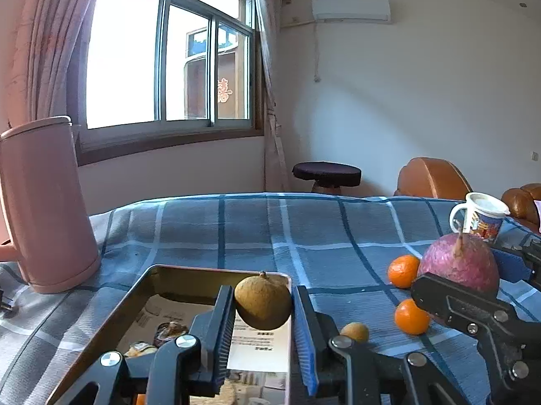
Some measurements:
Of the two, the small brown round fruit and the gold metal tin, the one nearest the camera is the small brown round fruit.
Width-wise, the small brown round fruit comes in at 0.025 meters.
